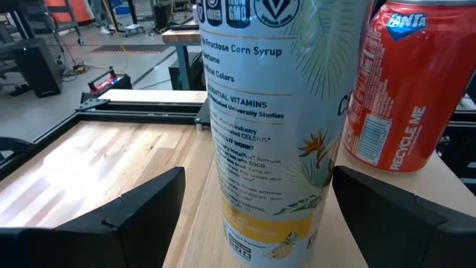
The estimated depth of the red canned beverage from the camera is 13.9 centimetres.
The horizontal offset in the image from the tool tip to the red canned beverage is 9.5 centimetres right.
Right now, the can at (280, 44) is 6.3 centimetres from the gripper tips.
The up/down move of the end effector in its own frame that lines it up with the red canned beverage is 5.2 centimetres up.
